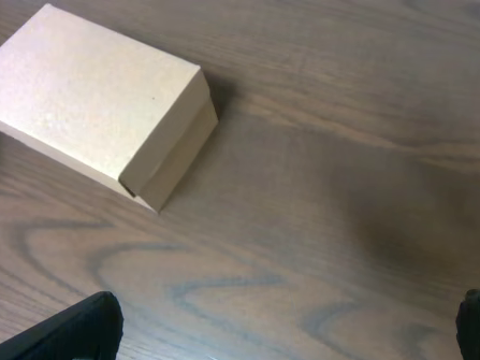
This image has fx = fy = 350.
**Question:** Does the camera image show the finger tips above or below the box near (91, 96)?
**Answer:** Below.

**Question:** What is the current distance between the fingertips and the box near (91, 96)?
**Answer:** 310mm.

